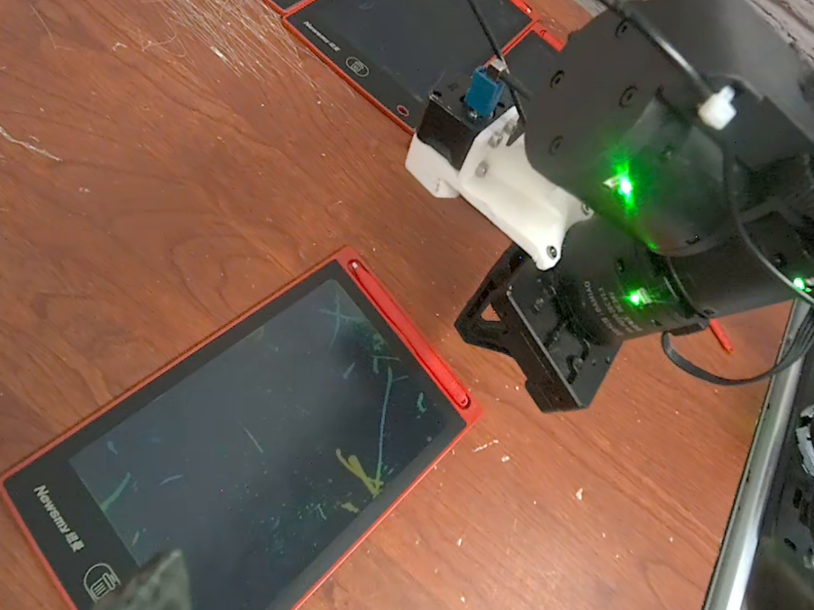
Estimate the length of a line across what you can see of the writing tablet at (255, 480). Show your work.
Real span ≈ 14.2 cm
Edges: (165, 366), (329, 572)
Span in the image = √((329 − 165)² + (572 − 366)²) = 263 px
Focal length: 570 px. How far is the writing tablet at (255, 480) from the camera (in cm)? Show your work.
Distance = focal length × real span / span in the image = 570 × 14.2 / 263 = 30.8 cm
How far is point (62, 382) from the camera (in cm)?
30.9
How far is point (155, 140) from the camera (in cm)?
38.6
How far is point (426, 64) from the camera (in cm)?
49.5
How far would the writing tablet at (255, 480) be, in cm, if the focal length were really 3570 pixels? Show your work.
Distance = focal length × real span / span in the image = 3570 × 14.2 / 263 = 192.8 cm
